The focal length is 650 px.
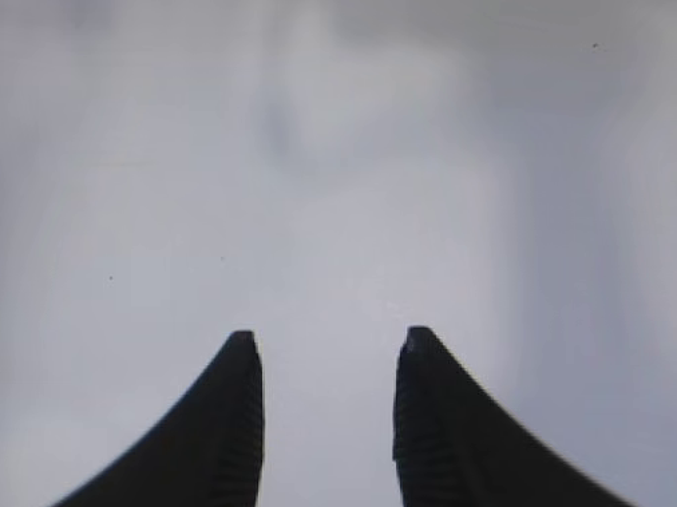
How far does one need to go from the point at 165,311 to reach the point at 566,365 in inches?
7.71

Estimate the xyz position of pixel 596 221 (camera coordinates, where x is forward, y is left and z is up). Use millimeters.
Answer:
(296, -115, 15)

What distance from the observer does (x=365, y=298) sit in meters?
0.318

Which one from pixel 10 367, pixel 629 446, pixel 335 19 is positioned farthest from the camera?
pixel 10 367

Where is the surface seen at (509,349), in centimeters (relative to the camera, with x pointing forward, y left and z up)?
(31.4, -8.0, -4.5)

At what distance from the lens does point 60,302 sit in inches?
13.37

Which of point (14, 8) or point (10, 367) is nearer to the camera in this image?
point (14, 8)

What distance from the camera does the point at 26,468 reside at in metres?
0.365

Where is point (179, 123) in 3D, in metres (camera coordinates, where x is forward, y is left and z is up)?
(0.310, 0.076, 0.062)

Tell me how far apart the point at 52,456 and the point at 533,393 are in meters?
0.252

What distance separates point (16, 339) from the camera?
1.141 feet

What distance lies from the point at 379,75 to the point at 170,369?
0.181m

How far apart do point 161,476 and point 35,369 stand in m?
0.312

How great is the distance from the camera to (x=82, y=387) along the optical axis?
13.74 inches

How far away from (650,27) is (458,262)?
129mm

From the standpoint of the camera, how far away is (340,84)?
0.972ft

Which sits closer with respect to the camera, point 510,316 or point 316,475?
point 510,316

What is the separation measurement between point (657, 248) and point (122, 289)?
0.834 feet

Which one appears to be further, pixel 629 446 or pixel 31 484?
pixel 31 484

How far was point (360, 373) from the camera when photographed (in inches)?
12.86

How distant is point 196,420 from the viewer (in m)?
0.086

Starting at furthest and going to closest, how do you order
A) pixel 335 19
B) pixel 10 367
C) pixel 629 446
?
pixel 10 367, pixel 629 446, pixel 335 19

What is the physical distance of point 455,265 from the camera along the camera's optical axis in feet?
1.012
